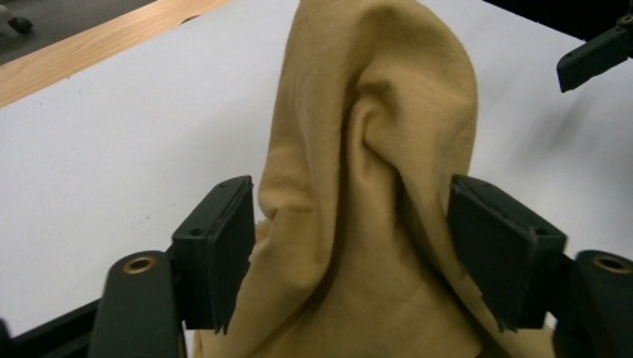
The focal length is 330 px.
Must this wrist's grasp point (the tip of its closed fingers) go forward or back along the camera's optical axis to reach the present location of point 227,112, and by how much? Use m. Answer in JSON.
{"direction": "forward", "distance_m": 0.158}

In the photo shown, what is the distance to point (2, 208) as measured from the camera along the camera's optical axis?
218 mm

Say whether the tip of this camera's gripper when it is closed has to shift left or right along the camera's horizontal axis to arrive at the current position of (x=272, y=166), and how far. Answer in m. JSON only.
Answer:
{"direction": "left", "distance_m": 0.027}

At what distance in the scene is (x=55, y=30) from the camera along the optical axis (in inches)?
51.79

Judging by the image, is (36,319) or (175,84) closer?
(36,319)

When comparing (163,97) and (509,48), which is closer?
(163,97)

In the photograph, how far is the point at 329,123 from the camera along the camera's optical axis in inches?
3.64

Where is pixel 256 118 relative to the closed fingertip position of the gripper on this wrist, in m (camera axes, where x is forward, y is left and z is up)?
(0.156, 0.060, 0.058)

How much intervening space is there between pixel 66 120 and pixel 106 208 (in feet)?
0.33

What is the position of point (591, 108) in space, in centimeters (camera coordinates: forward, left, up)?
(28.8, -24.7, 6.4)

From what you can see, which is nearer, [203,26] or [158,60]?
[158,60]

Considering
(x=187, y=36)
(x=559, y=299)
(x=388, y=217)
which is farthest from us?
(x=187, y=36)

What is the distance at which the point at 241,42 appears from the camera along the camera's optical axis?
0.33 meters

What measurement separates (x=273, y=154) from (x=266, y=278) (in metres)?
0.05

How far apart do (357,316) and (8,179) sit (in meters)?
0.27

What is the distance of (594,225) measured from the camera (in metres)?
0.22

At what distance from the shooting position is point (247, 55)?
0.31m

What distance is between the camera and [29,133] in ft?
0.83

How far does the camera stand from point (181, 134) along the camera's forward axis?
0.26 meters

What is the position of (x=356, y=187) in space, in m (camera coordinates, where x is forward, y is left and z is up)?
(0.093, -0.011, -0.002)

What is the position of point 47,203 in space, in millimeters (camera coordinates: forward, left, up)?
(221, 185, -17)

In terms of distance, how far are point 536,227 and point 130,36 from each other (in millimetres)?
419

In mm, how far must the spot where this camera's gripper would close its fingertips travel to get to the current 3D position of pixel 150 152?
193

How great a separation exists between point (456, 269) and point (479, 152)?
0.633 feet

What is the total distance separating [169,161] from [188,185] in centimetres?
2.8

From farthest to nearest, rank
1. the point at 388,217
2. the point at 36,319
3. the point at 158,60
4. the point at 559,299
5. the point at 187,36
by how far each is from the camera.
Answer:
the point at 187,36
the point at 158,60
the point at 36,319
the point at 388,217
the point at 559,299

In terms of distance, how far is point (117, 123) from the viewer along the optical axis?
26.2cm
